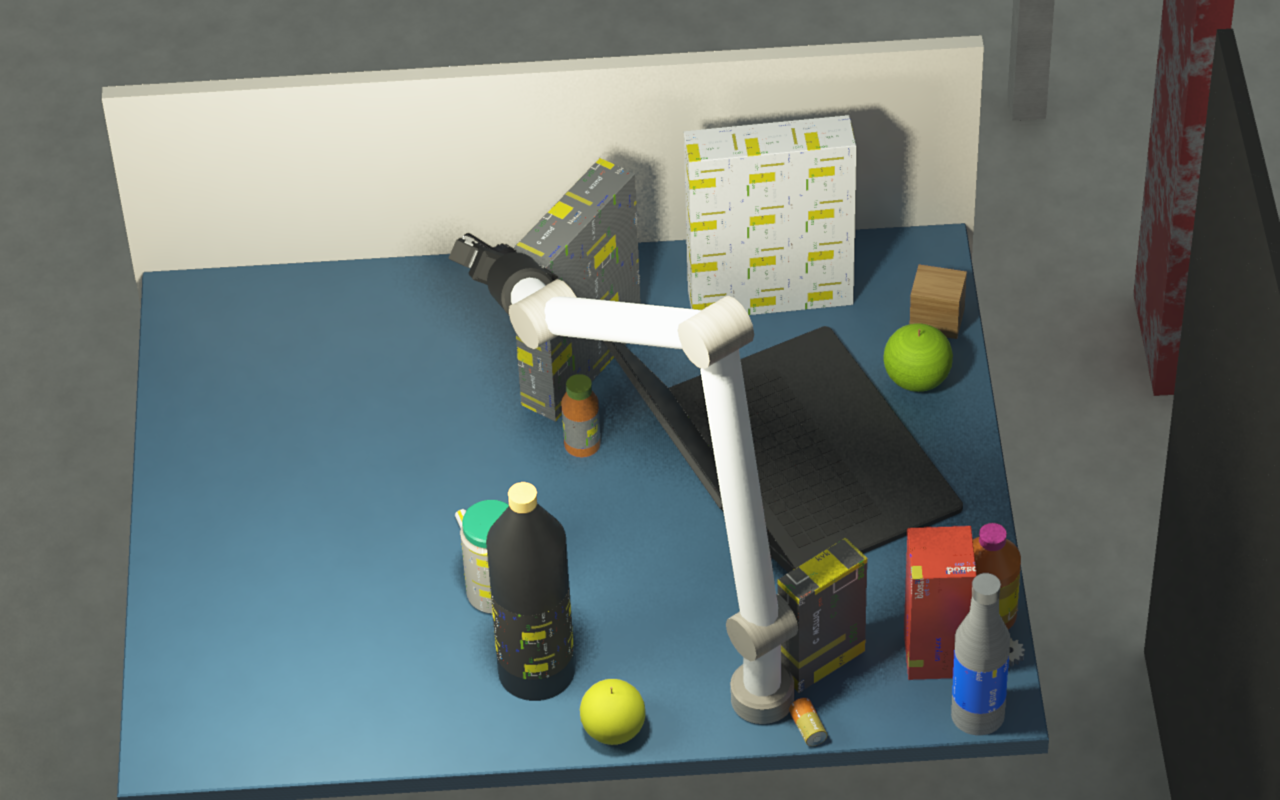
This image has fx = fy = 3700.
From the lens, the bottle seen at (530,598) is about 4.06 meters away.
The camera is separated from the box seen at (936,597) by 4.09 meters.
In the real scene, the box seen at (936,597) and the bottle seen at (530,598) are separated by 0.45 meters, point to point.
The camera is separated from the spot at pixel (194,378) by 4.55 meters.
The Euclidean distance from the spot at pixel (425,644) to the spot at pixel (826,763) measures 0.48 meters.
